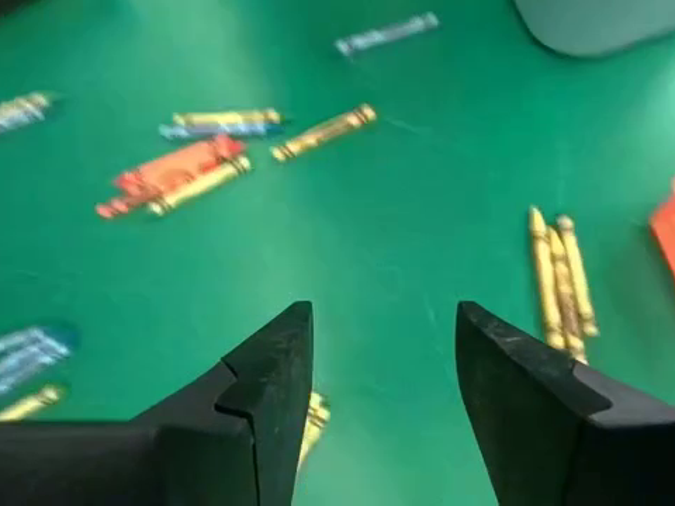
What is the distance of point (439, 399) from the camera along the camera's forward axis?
0.291m

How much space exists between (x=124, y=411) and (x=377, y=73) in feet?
0.985

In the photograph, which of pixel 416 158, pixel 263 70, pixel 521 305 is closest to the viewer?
pixel 521 305

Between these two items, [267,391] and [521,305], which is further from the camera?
[521,305]

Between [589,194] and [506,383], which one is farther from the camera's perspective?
[589,194]

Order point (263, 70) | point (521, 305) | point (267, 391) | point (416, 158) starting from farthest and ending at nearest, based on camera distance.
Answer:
point (263, 70) → point (416, 158) → point (521, 305) → point (267, 391)

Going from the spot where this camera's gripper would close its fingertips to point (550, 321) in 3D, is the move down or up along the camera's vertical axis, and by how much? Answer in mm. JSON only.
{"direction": "down", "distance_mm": 26}

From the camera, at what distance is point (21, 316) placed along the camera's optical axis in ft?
1.090

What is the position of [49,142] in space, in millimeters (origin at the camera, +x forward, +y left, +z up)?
(360, 225, 86)

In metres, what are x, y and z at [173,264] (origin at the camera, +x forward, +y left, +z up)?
(0.329, 0.116, -0.008)

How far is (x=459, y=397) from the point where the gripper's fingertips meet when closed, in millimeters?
206

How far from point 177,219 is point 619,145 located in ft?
1.049

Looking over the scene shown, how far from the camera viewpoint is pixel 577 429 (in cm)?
6.1

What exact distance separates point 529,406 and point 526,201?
267 millimetres

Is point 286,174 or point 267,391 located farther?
point 286,174

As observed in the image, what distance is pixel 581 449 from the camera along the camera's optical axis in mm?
60

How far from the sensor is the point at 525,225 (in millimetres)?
309

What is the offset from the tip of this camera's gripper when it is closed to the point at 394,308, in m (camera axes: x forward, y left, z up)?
(0.198, -0.025, -0.020)

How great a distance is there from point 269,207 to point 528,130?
0.637ft

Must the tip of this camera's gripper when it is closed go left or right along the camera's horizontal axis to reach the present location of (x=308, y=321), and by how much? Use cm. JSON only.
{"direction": "left", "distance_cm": 2.0}

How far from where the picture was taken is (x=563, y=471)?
6.5cm

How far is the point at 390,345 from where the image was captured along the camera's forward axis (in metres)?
0.302

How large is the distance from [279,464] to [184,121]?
12.70 inches

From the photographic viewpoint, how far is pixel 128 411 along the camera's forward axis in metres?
0.310

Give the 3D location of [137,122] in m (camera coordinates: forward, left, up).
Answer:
(0.356, 0.155, 0.101)

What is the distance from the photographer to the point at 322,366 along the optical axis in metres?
0.304

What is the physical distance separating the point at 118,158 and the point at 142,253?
8.0 centimetres
